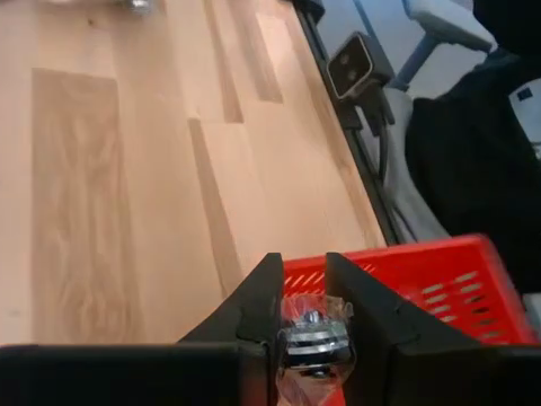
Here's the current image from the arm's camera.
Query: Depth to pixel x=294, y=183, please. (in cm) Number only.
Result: 26.9
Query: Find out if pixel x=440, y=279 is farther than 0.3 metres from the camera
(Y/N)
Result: N.
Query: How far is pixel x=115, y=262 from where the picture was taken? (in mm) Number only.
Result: 188
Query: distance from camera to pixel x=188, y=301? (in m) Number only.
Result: 0.196
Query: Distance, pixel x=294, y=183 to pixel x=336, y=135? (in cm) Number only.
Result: 7.6
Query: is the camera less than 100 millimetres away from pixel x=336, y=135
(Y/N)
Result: N.
